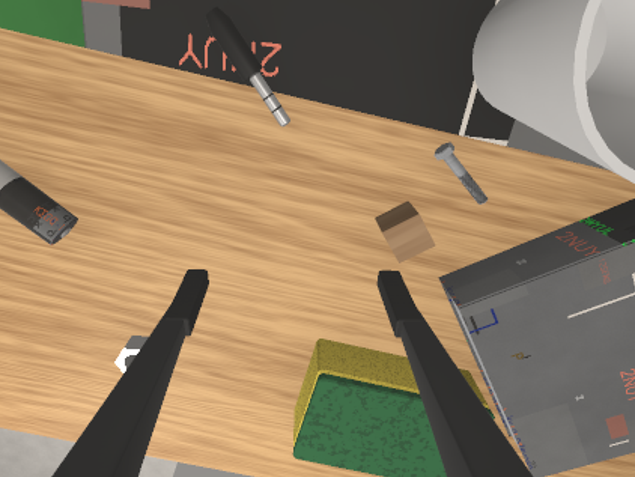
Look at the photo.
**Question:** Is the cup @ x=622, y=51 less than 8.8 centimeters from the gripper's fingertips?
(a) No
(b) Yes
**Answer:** (a)

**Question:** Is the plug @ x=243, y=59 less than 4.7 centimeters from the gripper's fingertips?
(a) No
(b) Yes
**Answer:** (a)

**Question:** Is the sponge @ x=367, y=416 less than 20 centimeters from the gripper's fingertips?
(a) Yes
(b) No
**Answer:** (a)

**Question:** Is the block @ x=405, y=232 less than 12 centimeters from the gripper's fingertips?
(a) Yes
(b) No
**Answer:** (a)

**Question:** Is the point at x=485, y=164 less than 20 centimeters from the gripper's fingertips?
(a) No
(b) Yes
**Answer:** (b)

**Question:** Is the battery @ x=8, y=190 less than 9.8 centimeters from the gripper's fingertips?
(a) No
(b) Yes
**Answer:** (a)

